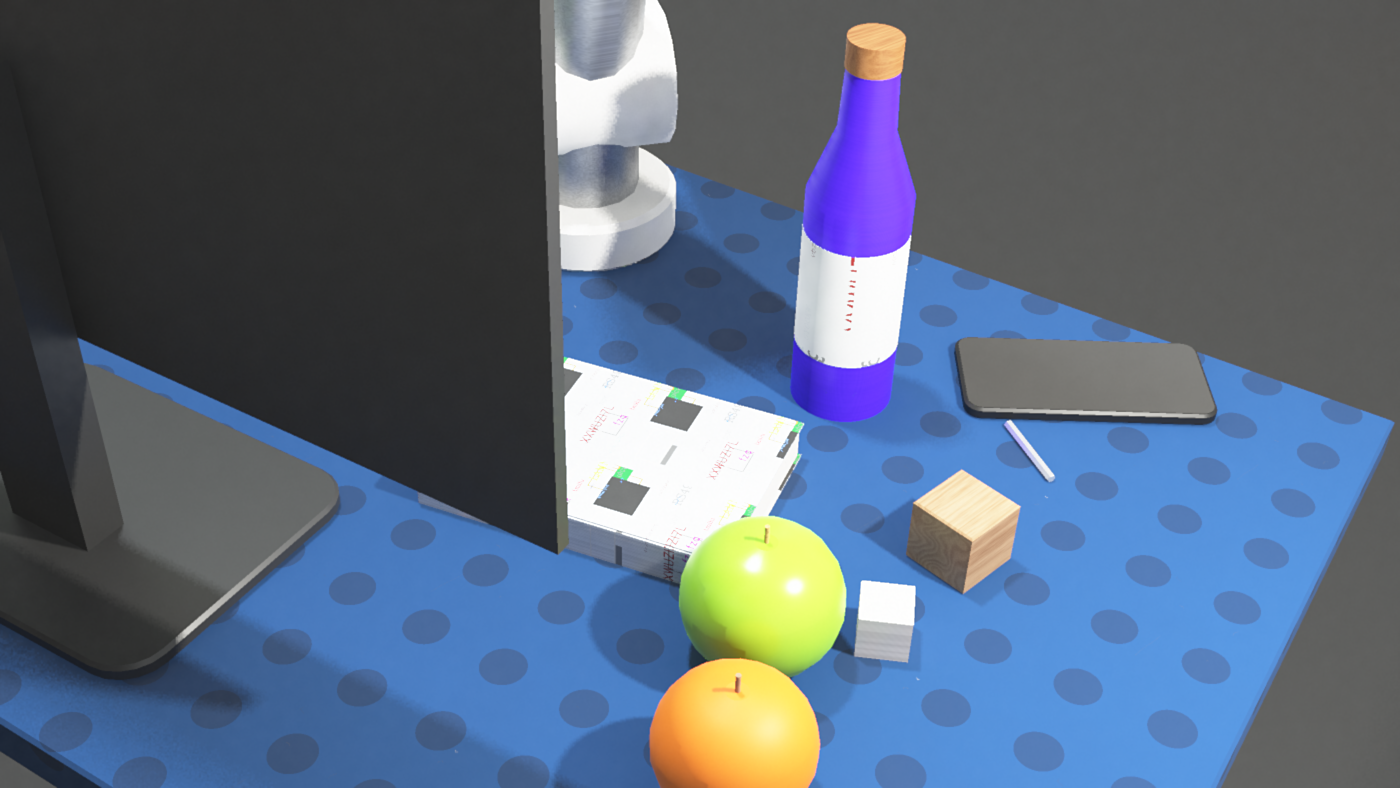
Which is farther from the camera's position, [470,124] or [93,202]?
[93,202]

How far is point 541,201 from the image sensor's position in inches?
23.88

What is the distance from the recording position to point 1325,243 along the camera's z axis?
243.0 centimetres

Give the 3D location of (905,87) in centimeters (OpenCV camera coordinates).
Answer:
(33.2, -49.6, 275.6)

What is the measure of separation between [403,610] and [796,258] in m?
0.39

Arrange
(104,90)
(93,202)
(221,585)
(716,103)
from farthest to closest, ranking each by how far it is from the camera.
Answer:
1. (716,103)
2. (221,585)
3. (93,202)
4. (104,90)

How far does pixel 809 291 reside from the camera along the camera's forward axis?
95.1 cm

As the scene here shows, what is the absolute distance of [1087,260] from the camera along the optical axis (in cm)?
237.9

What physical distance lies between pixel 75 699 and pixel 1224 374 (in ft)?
2.22

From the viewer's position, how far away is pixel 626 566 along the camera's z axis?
35.18 inches

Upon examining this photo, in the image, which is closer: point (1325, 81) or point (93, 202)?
point (93, 202)

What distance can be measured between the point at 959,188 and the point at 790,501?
1.66 meters

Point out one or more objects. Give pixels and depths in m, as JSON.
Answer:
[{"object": "cube", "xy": [885, 621], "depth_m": 0.832}, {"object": "block", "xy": [962, 531], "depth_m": 0.865}]

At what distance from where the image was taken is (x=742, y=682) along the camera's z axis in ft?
2.43

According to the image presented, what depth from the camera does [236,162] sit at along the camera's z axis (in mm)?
685

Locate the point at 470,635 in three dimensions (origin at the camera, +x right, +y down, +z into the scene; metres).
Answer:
(-0.115, 0.121, 0.853)

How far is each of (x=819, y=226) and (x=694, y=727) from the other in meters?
0.31

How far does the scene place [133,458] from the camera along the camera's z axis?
935 millimetres
